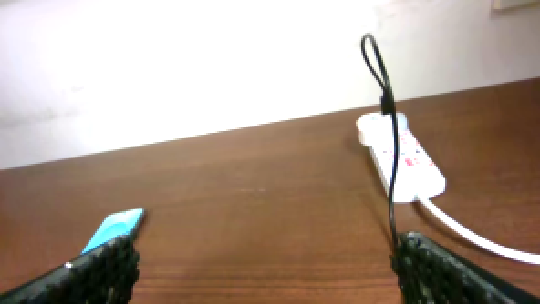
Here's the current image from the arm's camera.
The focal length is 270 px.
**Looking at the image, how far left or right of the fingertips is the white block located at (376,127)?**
Right by 157 mm.

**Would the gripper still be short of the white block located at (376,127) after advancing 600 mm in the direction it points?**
No.

